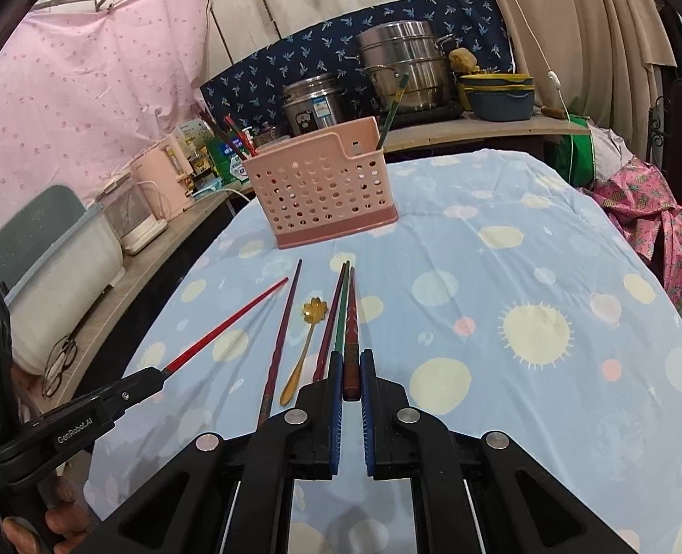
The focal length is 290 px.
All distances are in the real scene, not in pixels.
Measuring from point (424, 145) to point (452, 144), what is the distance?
0.08 metres

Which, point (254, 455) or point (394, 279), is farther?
point (394, 279)

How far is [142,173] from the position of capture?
669 millimetres

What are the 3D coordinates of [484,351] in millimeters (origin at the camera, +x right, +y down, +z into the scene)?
(111, 57, 197)

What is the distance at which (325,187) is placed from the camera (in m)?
0.36

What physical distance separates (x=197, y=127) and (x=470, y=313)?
56.94 inches

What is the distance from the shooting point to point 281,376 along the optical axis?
9.57 inches

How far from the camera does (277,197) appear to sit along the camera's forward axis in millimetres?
378

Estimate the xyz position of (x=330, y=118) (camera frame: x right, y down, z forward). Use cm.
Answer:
(-4.3, -57.0, 92.2)

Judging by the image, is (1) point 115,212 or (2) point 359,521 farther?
(1) point 115,212

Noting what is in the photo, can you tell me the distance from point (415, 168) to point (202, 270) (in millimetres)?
453

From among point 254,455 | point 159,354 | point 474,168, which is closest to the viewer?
point 254,455

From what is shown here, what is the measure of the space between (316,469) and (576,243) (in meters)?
0.34

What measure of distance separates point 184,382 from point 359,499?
228 mm

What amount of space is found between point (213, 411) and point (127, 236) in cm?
67.4

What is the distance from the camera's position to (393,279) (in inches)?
11.65

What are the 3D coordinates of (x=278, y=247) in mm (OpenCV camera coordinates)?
(-96, -46, 434)

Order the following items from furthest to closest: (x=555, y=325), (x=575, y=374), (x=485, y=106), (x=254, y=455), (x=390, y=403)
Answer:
1. (x=485, y=106)
2. (x=555, y=325)
3. (x=575, y=374)
4. (x=390, y=403)
5. (x=254, y=455)

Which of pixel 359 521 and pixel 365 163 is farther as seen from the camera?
pixel 365 163

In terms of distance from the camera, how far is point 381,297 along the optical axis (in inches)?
11.06

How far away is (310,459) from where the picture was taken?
2.45 inches

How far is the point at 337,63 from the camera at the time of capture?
98.4 cm

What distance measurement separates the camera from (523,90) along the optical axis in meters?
0.55
